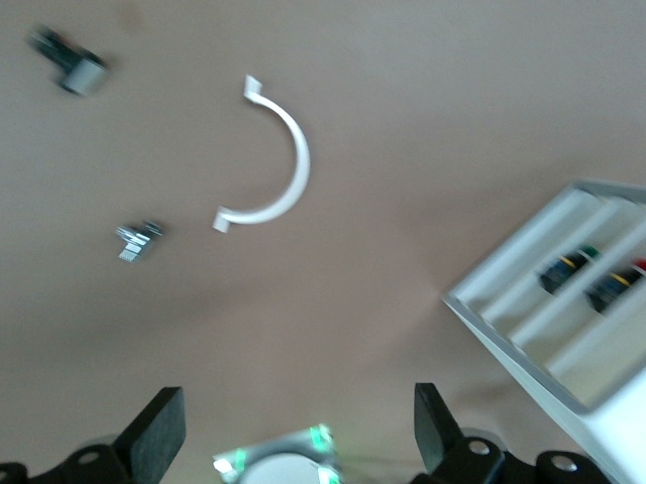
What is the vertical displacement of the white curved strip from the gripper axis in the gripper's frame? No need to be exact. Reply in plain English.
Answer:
About 77 millimetres up.
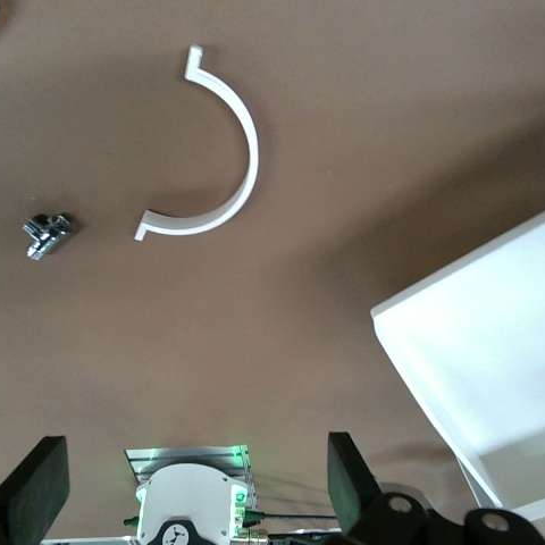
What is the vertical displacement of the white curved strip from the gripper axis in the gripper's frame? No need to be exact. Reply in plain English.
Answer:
About 93 millimetres up.
